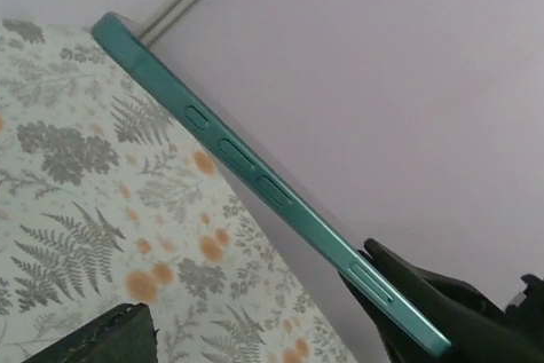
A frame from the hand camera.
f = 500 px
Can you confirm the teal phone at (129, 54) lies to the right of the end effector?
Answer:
no
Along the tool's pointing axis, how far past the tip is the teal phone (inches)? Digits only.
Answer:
1.9
